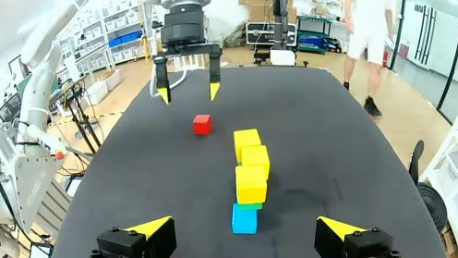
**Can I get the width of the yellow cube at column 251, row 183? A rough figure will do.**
I'd estimate 29mm.

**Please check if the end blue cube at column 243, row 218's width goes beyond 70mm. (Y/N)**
N.

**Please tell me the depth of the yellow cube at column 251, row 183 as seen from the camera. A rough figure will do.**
It's about 193mm away.

